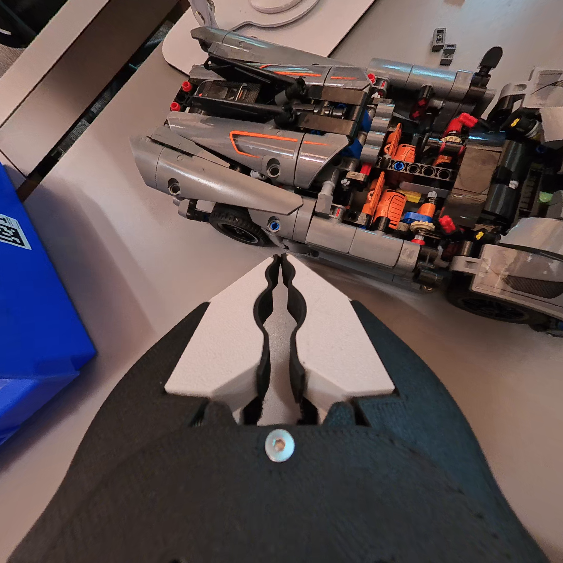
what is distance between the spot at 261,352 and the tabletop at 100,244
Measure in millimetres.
Approximately 224 mm.
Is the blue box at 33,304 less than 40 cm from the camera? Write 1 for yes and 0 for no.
1
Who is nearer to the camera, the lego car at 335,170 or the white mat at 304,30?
The nearer one is the lego car.
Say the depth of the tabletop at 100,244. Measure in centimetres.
That's 21.9 cm.
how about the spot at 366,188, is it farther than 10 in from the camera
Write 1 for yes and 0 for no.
0
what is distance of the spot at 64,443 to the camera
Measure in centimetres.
About 18.9 cm from the camera.
